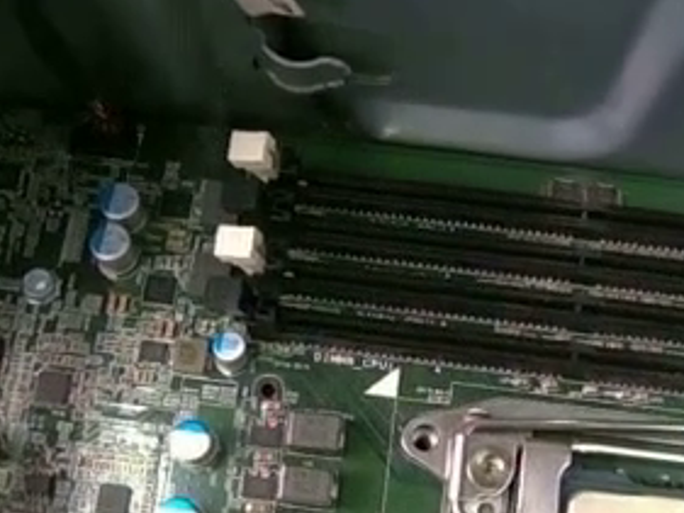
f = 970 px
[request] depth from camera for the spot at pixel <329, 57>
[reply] about 19.2 cm
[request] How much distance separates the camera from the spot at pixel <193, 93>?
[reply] about 20.5 cm
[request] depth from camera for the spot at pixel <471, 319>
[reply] about 19.5 cm
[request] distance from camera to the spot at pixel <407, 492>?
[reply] about 18.4 cm
